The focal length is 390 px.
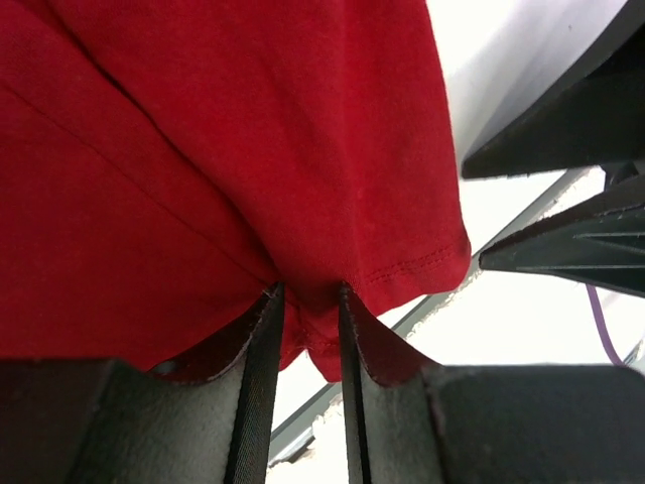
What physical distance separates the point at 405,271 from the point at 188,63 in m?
0.116

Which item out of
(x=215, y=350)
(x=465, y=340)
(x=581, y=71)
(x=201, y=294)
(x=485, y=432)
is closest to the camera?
(x=485, y=432)

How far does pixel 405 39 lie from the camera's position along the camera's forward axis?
0.418ft

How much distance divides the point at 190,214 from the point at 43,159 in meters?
0.040

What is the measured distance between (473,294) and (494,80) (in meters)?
0.130

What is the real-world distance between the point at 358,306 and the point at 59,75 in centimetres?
9.8

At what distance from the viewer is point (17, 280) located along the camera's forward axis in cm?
10.7

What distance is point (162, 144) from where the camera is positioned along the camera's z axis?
111 millimetres

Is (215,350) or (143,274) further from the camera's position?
(143,274)

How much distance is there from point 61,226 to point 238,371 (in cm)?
6.9

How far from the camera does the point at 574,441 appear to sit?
0.033m

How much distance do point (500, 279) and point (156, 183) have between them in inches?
8.90

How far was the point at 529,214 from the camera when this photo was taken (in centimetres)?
25.8

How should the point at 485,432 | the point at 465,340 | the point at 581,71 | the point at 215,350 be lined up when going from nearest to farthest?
the point at 485,432 < the point at 215,350 < the point at 581,71 < the point at 465,340

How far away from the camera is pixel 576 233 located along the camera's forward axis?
0.141 metres

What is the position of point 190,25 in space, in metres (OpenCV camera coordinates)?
(-0.035, -0.056, 0.099)

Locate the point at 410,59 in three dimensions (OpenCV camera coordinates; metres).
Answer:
(0.027, -0.062, 0.131)

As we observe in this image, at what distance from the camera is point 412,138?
145 millimetres

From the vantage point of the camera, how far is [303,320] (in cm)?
16.2

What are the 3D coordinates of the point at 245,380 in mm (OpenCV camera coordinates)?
(-17, 28, 82)

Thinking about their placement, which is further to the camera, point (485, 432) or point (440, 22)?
point (440, 22)

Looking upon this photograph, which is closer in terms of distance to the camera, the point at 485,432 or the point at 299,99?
the point at 485,432

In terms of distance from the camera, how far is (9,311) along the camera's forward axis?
10.9cm
